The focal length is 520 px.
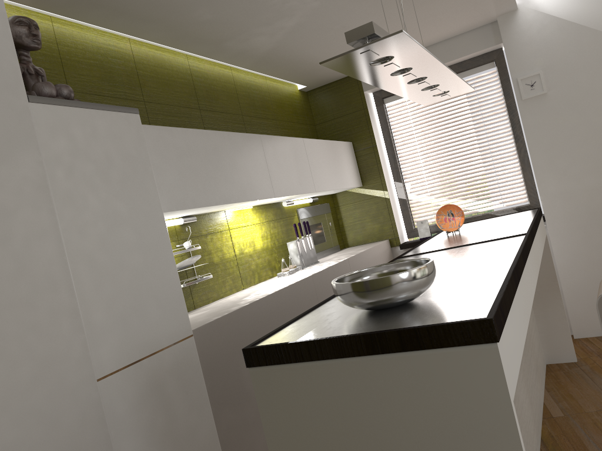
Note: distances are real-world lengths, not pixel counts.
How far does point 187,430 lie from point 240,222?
172 centimetres

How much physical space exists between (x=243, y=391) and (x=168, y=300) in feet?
2.10

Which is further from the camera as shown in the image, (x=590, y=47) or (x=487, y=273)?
(x=590, y=47)

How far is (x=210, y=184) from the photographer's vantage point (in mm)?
2844

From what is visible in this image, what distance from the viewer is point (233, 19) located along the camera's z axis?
9.89 feet

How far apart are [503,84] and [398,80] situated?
2.39 metres

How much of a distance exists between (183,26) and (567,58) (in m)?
2.92

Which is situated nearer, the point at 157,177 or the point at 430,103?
the point at 157,177

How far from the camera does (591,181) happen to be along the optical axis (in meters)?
4.02

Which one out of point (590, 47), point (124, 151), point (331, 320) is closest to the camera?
point (331, 320)

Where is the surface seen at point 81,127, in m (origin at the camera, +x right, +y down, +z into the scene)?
(-0.83, -0.37, 1.98)

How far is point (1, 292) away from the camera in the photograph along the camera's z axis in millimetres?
1578

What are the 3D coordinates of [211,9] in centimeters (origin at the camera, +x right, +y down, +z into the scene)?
(-48, -117, 281)

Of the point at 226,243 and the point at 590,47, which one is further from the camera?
the point at 590,47

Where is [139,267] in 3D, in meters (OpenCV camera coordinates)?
(-0.65, 0.17, 2.09)

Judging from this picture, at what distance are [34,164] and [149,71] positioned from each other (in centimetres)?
152

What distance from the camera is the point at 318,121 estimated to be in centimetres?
510

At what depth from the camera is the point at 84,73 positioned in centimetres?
267

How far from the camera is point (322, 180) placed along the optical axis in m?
4.17

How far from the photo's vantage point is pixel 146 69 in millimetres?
3092

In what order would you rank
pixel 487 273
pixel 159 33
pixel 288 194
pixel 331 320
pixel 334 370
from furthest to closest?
pixel 288 194, pixel 159 33, pixel 487 273, pixel 331 320, pixel 334 370

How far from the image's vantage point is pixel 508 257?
1891 millimetres

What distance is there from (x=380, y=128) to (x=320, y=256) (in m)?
1.46
